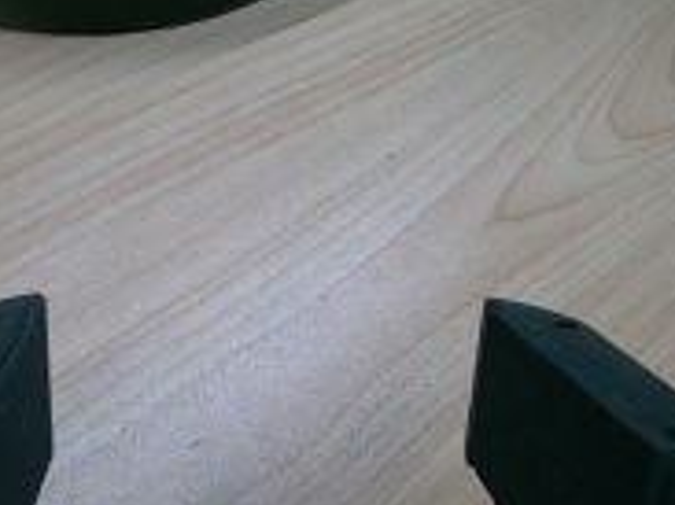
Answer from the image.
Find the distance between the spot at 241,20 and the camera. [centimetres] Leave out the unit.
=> 21.6
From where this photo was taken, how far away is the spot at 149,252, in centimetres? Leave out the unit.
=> 15.7
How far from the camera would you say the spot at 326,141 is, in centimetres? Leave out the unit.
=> 18.9
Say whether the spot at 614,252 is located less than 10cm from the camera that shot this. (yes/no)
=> No.
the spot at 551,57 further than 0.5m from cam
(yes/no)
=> No.
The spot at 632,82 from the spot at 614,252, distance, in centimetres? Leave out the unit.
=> 6.3
